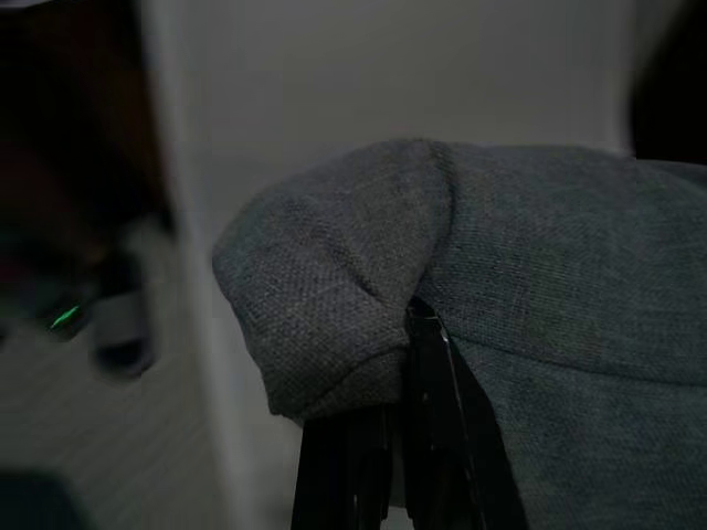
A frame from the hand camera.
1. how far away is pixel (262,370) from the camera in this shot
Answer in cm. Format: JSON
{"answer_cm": 7.1}
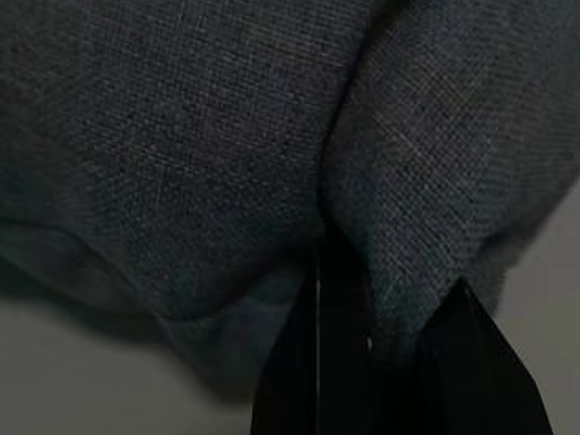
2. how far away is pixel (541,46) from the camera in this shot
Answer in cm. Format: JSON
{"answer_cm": 9.0}
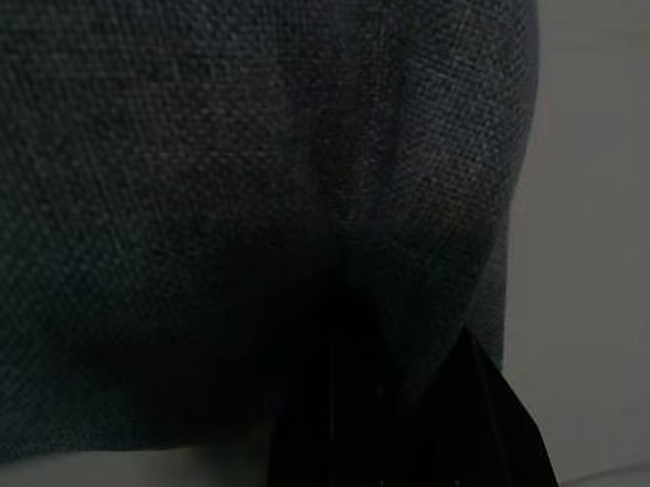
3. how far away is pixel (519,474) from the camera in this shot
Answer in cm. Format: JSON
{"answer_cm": 6.8}
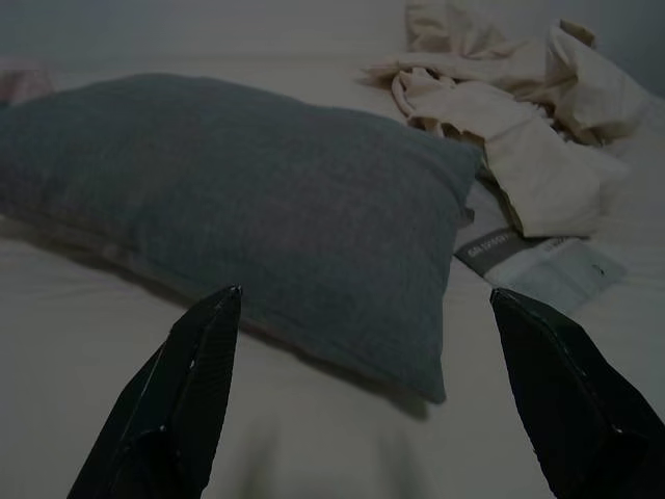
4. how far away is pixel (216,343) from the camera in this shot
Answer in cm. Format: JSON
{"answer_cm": 9.2}
